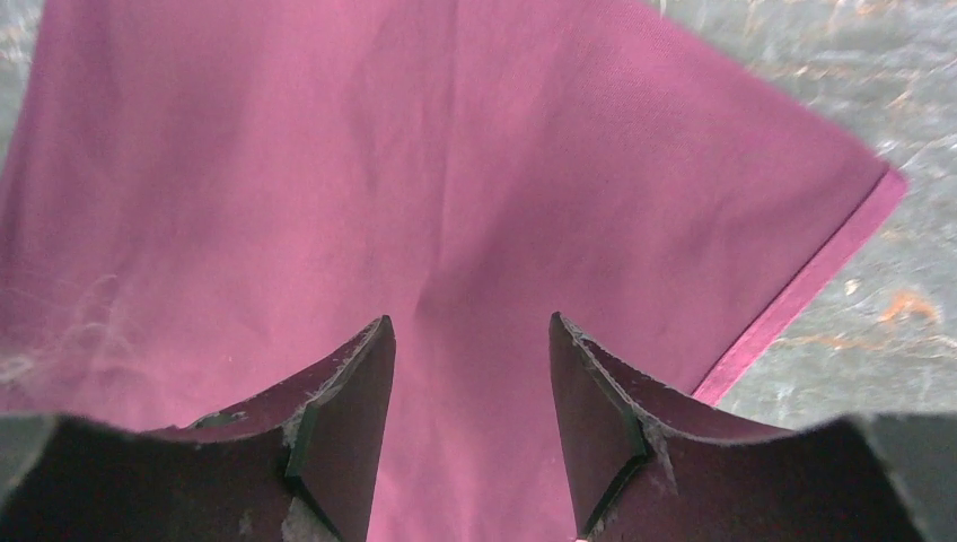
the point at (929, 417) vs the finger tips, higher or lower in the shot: lower
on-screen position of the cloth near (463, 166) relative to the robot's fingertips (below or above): above
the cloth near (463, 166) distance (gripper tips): 5.2 cm
